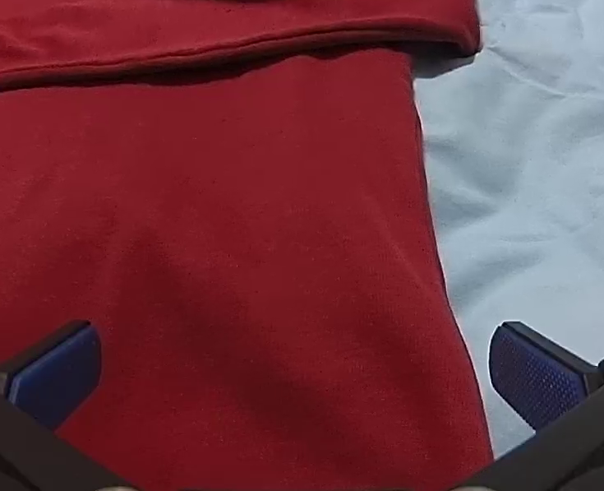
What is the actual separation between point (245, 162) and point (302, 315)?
8.5 centimetres

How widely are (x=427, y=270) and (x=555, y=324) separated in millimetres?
54

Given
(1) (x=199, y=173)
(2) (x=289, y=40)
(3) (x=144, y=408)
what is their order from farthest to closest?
(2) (x=289, y=40), (1) (x=199, y=173), (3) (x=144, y=408)

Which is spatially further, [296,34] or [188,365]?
[296,34]

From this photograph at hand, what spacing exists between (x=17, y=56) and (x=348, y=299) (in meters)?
0.265

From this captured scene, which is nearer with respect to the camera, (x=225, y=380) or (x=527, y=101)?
(x=225, y=380)

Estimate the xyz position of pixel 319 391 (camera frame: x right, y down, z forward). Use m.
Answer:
(0.006, 0.047, 0.195)

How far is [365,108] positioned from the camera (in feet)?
0.935

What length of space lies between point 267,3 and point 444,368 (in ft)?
0.843

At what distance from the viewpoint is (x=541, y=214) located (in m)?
0.264

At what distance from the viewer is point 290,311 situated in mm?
215

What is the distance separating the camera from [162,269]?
231 millimetres

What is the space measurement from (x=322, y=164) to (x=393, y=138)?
3.7cm

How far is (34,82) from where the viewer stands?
323mm

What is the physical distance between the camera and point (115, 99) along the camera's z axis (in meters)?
0.310

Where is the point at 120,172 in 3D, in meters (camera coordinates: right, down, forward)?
(-0.083, -0.032, 0.269)

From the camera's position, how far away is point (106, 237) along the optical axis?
0.243 meters

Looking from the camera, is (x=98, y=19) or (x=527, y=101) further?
(x=98, y=19)

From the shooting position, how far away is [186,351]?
211 mm

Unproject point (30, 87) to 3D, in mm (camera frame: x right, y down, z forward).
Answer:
(-160, -90, 325)

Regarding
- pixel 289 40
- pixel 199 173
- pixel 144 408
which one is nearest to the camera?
pixel 144 408

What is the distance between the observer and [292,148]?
0.887ft

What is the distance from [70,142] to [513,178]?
0.712 feet
